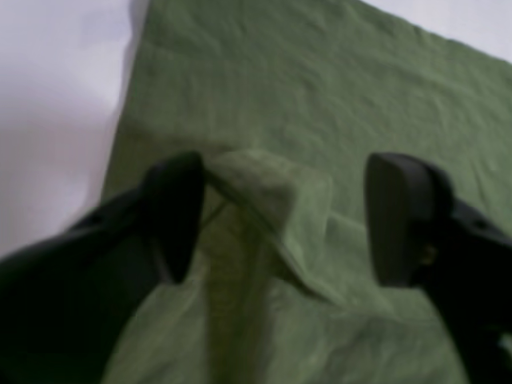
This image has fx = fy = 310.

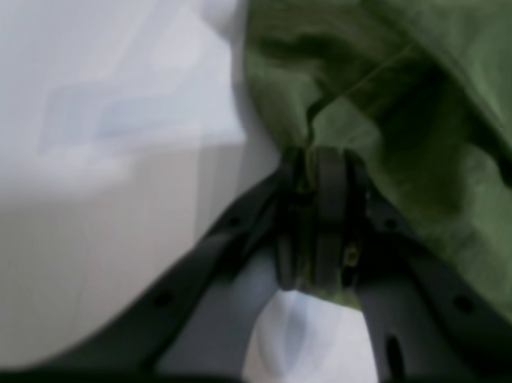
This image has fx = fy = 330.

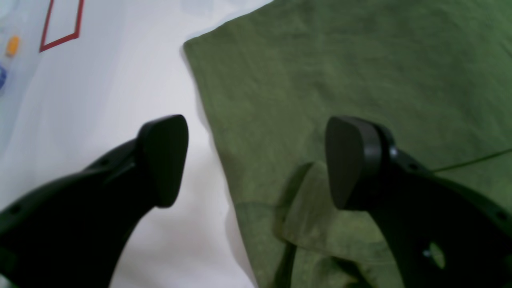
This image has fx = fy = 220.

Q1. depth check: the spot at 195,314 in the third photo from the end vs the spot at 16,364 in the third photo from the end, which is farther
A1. the spot at 195,314 in the third photo from the end

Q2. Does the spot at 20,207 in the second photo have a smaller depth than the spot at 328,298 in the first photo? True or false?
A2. true

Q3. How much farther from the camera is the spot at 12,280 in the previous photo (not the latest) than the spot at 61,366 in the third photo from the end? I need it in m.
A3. 0.047 meters

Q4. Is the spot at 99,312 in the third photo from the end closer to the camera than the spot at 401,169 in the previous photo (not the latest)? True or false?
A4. true

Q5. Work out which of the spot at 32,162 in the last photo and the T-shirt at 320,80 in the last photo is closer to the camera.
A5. the T-shirt at 320,80 in the last photo

